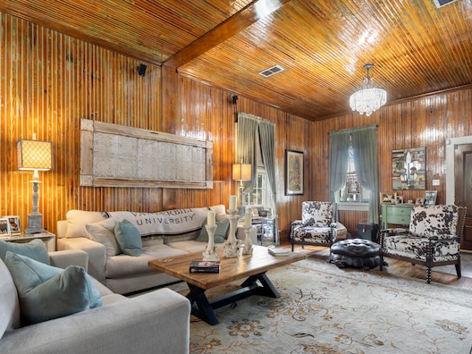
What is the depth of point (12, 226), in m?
2.984
